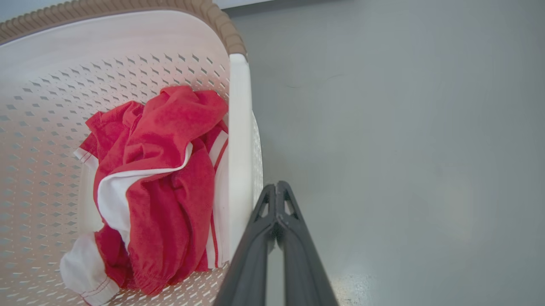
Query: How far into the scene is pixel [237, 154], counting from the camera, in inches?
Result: The distance from the camera to pixel [237, 154] is 3.7 inches.
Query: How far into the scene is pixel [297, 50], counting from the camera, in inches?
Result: The distance from the camera to pixel [297, 50] is 10.5 inches.
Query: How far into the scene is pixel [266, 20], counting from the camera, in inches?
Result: The distance from the camera to pixel [266, 20] is 11.0 inches.
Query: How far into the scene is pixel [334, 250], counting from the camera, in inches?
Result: The distance from the camera to pixel [334, 250] is 8.9 inches.
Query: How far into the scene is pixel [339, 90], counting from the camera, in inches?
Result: The distance from the camera to pixel [339, 90] is 9.8 inches.
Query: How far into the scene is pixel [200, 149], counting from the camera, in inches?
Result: The distance from the camera to pixel [200, 149] is 8.5 inches.
